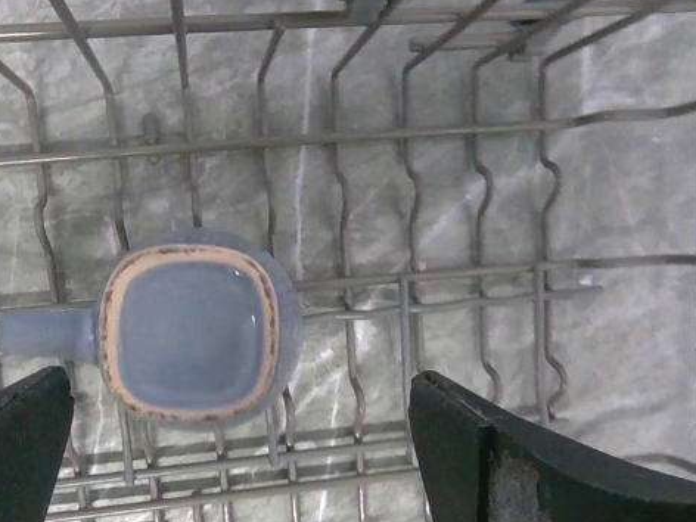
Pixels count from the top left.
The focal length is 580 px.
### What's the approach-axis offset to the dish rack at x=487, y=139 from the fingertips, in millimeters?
126 millimeters.

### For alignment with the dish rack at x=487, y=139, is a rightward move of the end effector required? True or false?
True.

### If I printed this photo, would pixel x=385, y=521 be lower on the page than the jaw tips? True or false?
True.

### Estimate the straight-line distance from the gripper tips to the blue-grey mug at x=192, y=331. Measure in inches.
0.8 inches.

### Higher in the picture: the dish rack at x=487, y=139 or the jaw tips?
The dish rack at x=487, y=139.

